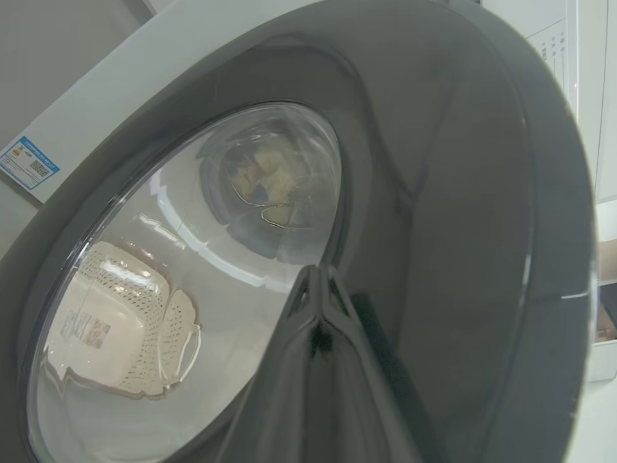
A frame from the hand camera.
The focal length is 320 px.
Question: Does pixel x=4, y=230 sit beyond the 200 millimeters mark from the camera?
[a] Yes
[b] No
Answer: [a]

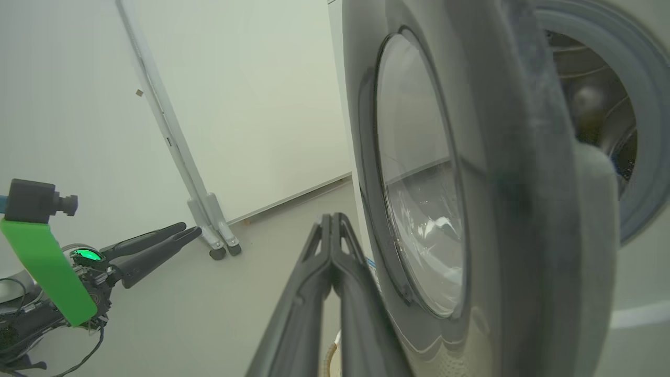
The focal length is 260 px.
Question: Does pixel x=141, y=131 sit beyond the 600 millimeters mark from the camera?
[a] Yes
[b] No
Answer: [a]

